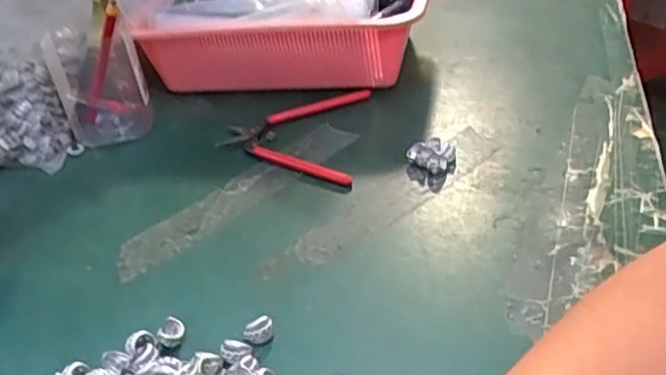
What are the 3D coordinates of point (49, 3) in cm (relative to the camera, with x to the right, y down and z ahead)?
(-24.6, -16.0, 55.7)

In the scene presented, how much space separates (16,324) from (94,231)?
0.317ft

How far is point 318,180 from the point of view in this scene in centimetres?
50.1

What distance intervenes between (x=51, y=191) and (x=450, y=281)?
0.344 metres

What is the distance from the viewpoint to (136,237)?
1.520ft

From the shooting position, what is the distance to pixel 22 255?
18.43 inches

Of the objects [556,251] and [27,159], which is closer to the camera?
[556,251]

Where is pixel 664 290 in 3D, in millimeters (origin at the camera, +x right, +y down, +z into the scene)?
(141, 44, 272)

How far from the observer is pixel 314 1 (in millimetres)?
566

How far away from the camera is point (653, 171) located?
0.472 m

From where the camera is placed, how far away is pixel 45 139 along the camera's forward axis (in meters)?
0.570

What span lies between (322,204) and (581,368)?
0.261m

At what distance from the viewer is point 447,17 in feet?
2.398

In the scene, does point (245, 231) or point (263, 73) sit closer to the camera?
point (245, 231)

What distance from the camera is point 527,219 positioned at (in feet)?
1.431

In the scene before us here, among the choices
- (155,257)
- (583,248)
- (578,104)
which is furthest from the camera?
(578,104)

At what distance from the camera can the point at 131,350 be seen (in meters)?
0.364

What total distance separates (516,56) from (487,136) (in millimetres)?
163

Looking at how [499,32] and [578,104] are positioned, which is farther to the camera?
[499,32]

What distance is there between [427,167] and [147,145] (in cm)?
26.1

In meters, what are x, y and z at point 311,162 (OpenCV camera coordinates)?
(-0.017, -0.020, 0.521)

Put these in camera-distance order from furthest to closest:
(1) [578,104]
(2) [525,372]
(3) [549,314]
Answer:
(1) [578,104] → (3) [549,314] → (2) [525,372]

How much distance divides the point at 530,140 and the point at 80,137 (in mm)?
399
